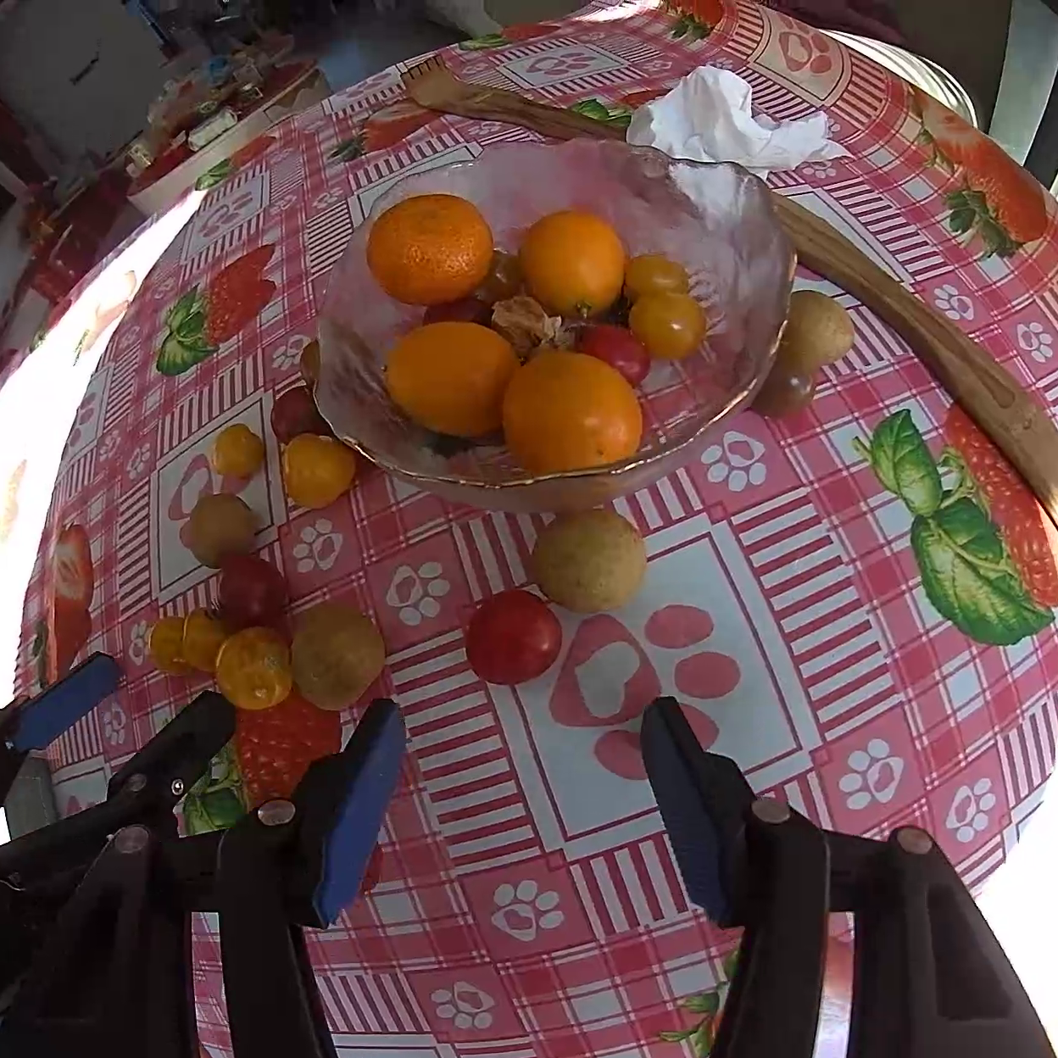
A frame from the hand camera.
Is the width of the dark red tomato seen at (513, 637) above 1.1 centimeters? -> Yes
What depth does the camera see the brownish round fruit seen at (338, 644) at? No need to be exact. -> About 13 centimeters
